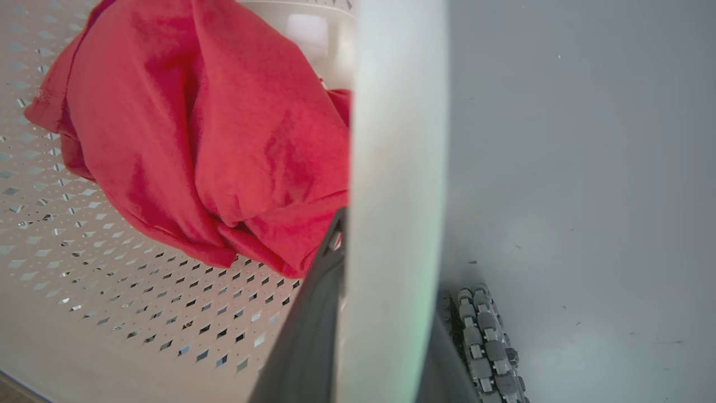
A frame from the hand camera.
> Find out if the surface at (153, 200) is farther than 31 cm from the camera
no
